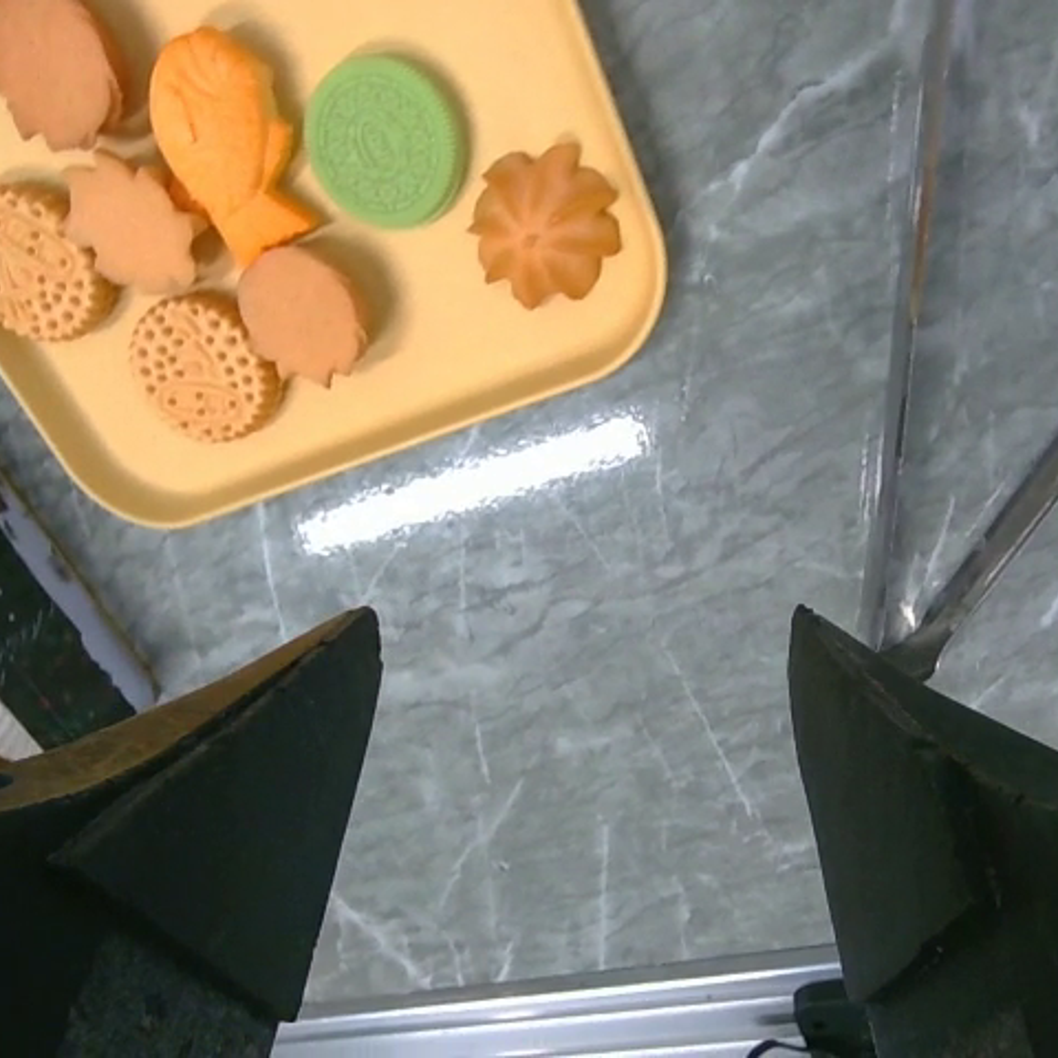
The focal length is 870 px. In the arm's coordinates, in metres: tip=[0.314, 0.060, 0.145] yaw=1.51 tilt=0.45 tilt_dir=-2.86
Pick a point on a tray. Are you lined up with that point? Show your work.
Tray: at (552, 331)
Spot straight below the gripper: (666, 395)
Offset right in the image ≈ -0.034 m
Offset up in the image ≈ 0.020 m
Image right, in the arm's axes = (cos(yaw), sin(yaw)) = (cos(1.51), sin(1.51)) = (0.061, 0.998)
Image up, in the arm's axes = (-sin(yaw), cos(yaw)) = (-0.998, 0.061)
Move = offset right × image right + offset up × image up = -0.034 × (0.061, 0.998) + 0.020 × (-0.998, 0.061) = (-0.022, -0.033) m
New position = tip + move = (0.314, 0.060) + (-0.022, -0.033) = (0.292, 0.027) m
Length of the move = √((-0.022)² + (-0.033)²) = 0.040 m
Lined up (within 0.02 m)? 0.040 ≥ 0.02, so no
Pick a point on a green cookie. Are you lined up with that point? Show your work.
Green cookie: at (389, 137)
Spot straight below the gripper: (666, 395)
Offset right in the image ≈ -0.076 m
Offset up in the image ≈ 0.075 m
Image right, in the arm's axes = (cos(yaw), sin(yaw)) = (cos(1.51), sin(1.51)) = (0.061, 0.998)
Image up, in the arm's axes = (-sin(yaw), cos(yaw)) = (-0.998, 0.061)
Move = offset right × image right + offset up × image up = -0.076 × (0.061, 0.998) + 0.075 × (-0.998, 0.061) = (-0.079, -0.071) m
New position = tip + move = (0.314, 0.060) + (-0.079, -0.071) = (0.235, -0.011) m
Length of the move = √((-0.079)² + (-0.071)²) = 0.106 m
Lined up (within 0.02 m)? 0.106 ≥ 0.02, so no
